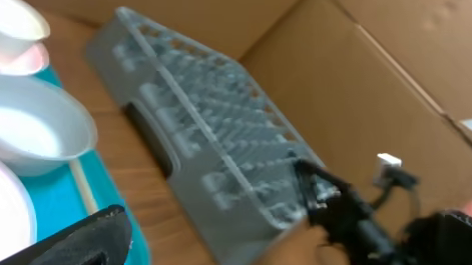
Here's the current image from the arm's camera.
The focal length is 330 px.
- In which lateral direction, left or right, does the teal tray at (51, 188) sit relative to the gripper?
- left
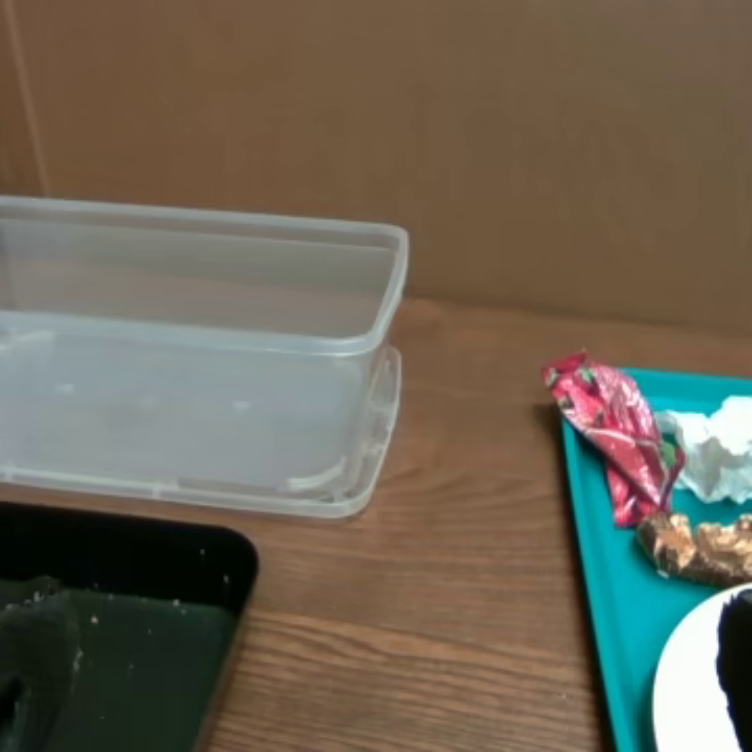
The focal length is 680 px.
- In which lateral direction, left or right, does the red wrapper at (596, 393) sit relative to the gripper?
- right
